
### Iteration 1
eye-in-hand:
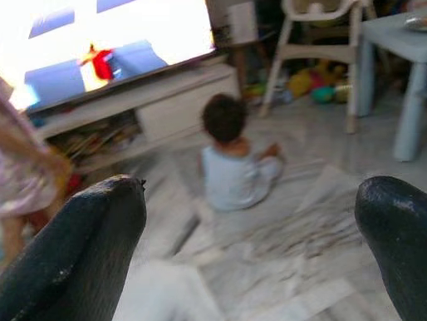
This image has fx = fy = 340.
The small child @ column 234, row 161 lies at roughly 1138 mm from the camera.
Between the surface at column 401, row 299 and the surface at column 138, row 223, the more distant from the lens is the surface at column 138, row 223.
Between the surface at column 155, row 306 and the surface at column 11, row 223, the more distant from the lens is the surface at column 11, row 223.
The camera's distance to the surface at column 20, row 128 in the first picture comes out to 1121 mm.

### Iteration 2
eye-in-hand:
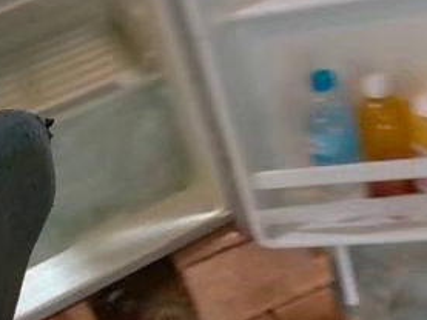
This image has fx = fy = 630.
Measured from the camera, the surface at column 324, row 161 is 795 mm away.
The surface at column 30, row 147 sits 89 mm from the camera.
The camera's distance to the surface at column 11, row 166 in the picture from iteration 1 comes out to 1067 mm.
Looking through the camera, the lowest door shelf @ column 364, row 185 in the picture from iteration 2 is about 802 mm away.
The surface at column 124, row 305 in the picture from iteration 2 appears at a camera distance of 1071 mm.
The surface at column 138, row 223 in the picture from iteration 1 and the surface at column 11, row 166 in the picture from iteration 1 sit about 1135 mm from each other.
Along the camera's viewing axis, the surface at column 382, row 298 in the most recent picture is 1057 mm out.
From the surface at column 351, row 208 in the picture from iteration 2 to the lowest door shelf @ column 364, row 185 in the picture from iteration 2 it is 34 mm.
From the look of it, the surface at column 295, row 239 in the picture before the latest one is 1097 mm from the camera.
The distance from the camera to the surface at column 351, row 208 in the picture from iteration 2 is 809 mm.
